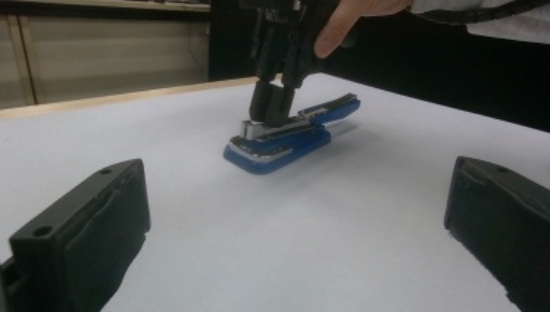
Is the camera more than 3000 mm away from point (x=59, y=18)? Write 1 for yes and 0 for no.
0
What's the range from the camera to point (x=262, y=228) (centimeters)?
23.1 cm from the camera.
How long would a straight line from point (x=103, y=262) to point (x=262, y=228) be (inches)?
6.6 in
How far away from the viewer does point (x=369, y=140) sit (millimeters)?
406 mm from the camera.
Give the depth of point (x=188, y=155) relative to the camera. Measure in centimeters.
31.3 cm, roughly.
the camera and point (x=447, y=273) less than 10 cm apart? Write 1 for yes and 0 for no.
0
